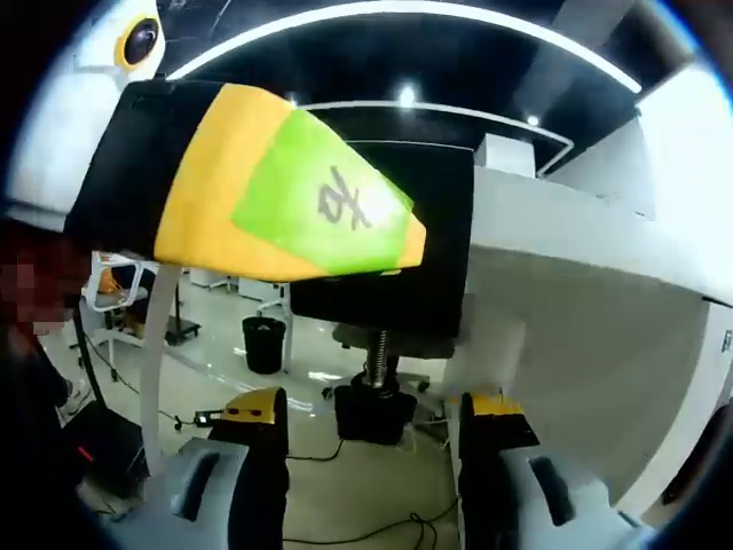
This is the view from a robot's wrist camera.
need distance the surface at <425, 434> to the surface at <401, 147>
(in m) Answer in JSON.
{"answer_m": 1.08}

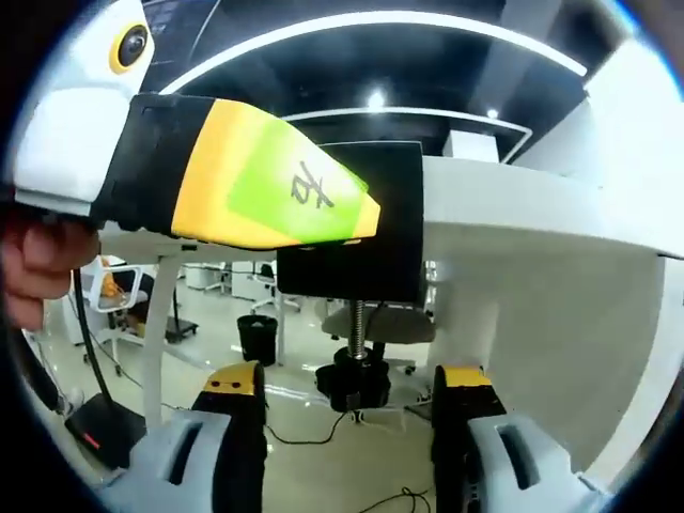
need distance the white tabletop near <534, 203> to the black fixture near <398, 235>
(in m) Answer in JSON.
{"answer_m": 0.06}

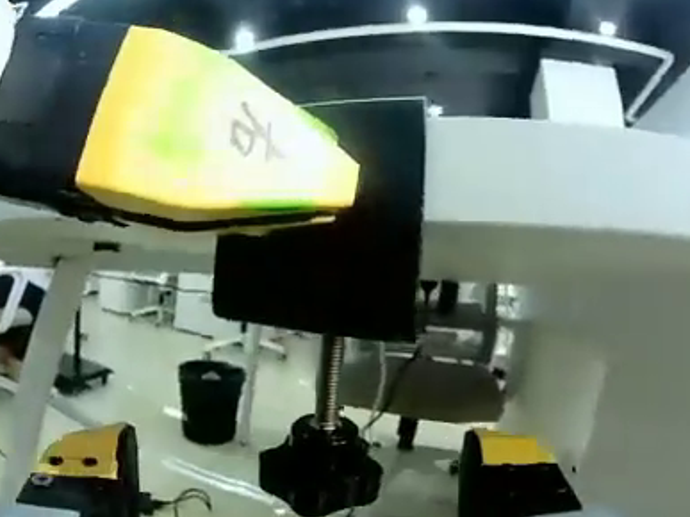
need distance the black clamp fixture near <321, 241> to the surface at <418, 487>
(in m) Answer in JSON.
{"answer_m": 1.28}

